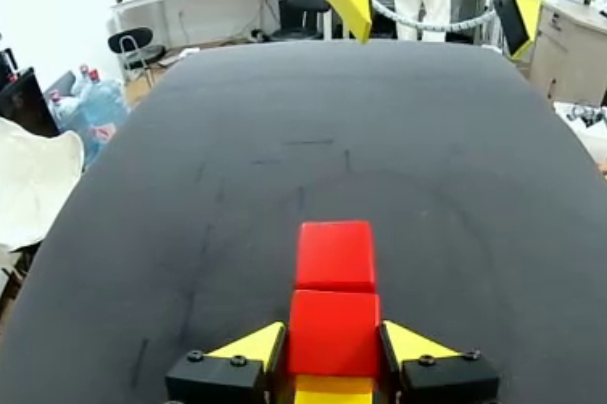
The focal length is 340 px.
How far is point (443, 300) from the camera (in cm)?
24.2
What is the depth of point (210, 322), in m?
0.232
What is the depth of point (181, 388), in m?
0.069
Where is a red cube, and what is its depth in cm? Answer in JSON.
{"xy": [335, 327], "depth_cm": 10.5}
